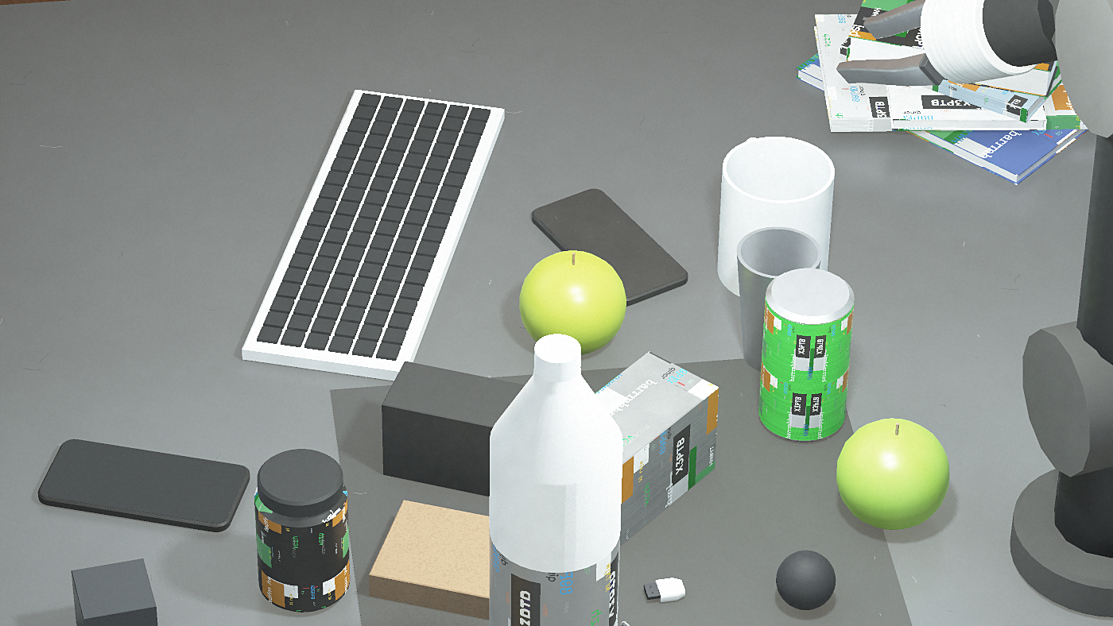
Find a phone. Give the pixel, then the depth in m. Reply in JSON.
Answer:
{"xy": [610, 242], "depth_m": 2.954}

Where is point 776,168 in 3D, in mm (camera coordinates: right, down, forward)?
(176, -116, 2928)

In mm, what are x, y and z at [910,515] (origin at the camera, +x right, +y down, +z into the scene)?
(257, 147, 2659)

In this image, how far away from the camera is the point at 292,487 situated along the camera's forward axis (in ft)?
8.42

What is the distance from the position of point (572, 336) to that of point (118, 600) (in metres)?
0.45

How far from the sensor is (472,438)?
268.9 centimetres

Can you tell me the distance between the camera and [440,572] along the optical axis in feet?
8.60

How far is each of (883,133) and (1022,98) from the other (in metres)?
0.12

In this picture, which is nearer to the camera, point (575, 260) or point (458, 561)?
point (458, 561)

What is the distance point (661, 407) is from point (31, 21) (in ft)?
2.69

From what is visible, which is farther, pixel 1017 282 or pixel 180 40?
pixel 180 40

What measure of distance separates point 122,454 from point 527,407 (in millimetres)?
477

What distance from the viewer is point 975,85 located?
120.64 inches

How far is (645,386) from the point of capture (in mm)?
2697

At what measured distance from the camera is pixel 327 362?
9.271 ft

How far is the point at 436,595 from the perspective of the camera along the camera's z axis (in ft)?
8.58

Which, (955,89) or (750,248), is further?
(955,89)

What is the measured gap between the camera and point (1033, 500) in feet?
8.77

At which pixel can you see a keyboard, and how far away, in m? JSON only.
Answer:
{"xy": [375, 236], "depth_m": 2.942}
